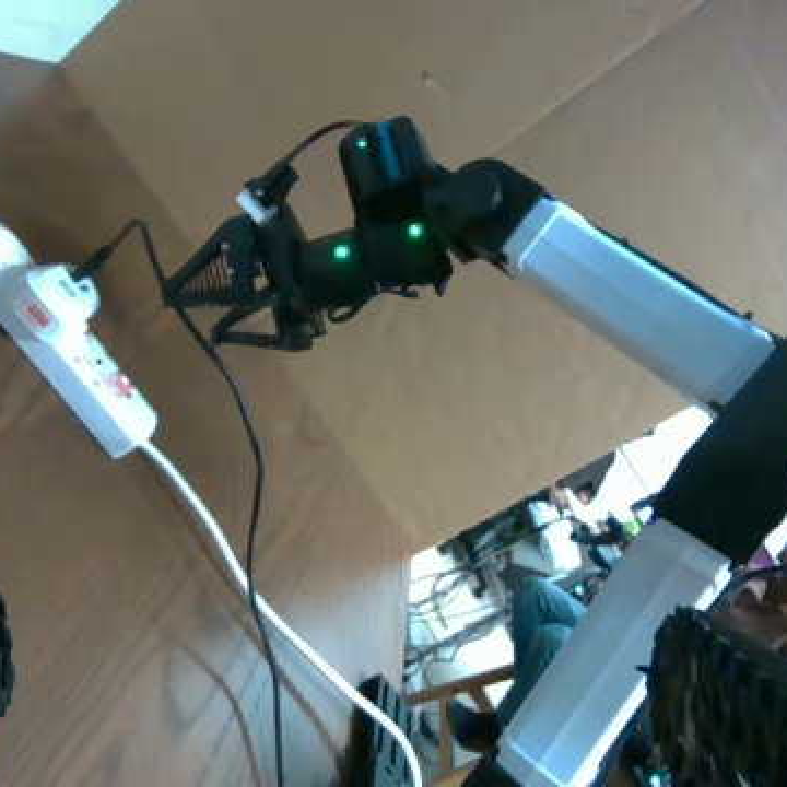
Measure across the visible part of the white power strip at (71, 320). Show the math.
Physical span ≈ 6.7 cm
Edge pixels: (29, 356), (97, 298)
Span in the image = √((97 − 29)² + (356 − 298)²) = 89 px
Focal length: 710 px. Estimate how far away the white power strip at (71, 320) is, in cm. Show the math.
Depth = focal length × physical span ÷ span in the image = 710 × 6.7 ÷ 89 = 53.4 cm
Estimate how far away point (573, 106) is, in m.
0.819
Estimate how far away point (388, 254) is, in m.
0.541
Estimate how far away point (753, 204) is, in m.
0.818
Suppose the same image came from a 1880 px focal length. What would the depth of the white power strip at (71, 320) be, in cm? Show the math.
Depth = focal length × physical span ÷ span in the image = 1880 × 6.7 ÷ 89 = 141.5 cm
